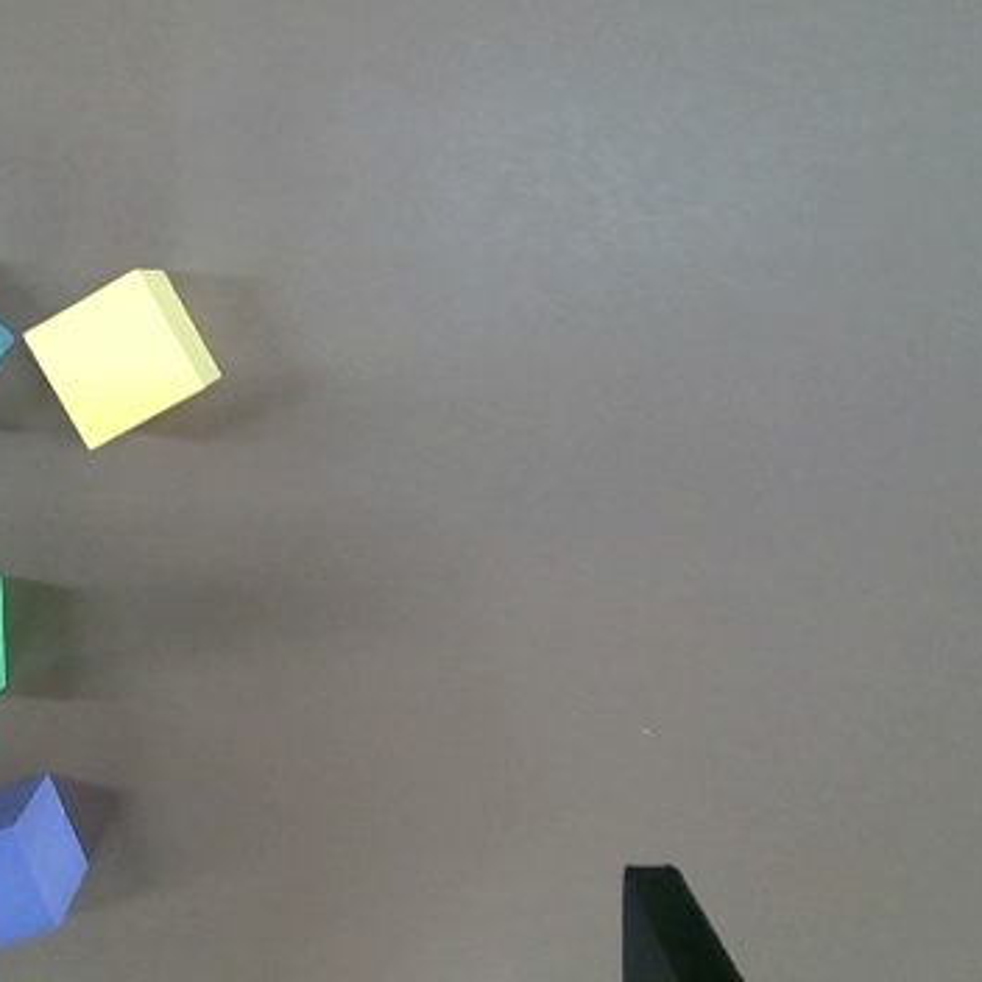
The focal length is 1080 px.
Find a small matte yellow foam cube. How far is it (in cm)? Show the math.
Pixel: (121, 352)
Opposite edges: (88, 295), (156, 414)
Span in pixels = √((156 - 88)² + (414 - 295)²) = 137 px
True span ≈ 6.0 cm
Depth = focal length × true span / span in pixels = 1080 × 6.0 / 137 = 47.3 cm
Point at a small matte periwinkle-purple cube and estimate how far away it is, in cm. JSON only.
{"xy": [9, 838], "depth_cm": 53.4}
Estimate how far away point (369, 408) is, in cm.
55.0
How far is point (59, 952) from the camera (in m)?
0.613
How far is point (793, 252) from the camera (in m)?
0.533
